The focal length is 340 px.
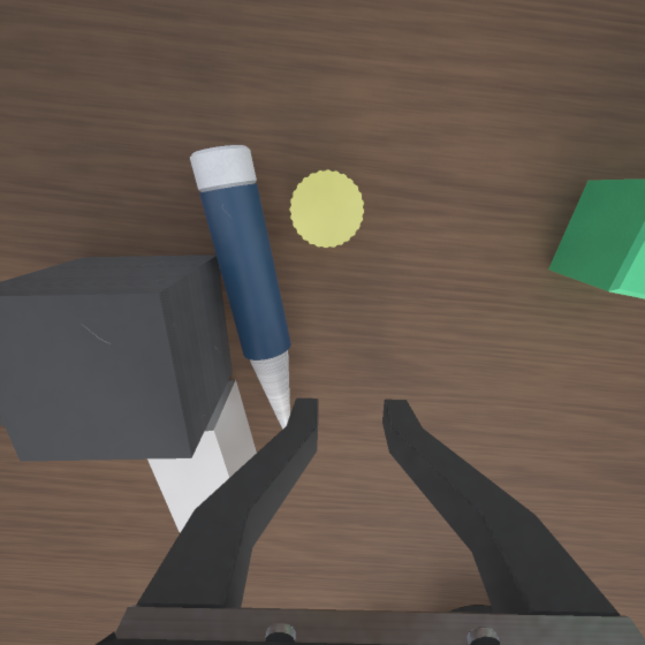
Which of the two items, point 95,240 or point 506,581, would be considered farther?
point 95,240

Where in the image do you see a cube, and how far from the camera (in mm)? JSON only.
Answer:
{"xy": [606, 237], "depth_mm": 105}

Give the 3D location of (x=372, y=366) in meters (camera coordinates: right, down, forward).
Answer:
(0.021, 0.019, 0.144)

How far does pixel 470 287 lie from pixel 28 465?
0.214 meters

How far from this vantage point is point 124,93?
0.354 ft

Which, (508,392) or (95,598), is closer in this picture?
(508,392)

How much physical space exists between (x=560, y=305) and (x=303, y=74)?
125 millimetres

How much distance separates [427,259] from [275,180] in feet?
0.202

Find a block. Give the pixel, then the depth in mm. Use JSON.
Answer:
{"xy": [209, 460], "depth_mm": 120}

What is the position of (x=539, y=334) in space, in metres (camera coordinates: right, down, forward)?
(0.088, 0.005, 0.139)

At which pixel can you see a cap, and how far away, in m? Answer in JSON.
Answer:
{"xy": [326, 209], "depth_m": 0.104}

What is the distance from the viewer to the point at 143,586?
195 mm

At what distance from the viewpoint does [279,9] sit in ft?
0.330

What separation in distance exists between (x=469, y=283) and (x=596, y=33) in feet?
0.268

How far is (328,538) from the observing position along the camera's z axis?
7.16 inches

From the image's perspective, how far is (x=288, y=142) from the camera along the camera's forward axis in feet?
0.371

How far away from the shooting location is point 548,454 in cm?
16.2

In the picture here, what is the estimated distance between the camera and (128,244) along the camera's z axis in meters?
0.125

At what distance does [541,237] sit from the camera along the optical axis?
0.125 m

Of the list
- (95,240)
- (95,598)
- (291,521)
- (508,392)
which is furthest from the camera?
(95,598)

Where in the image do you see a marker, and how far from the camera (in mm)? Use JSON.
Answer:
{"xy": [247, 265], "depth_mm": 110}
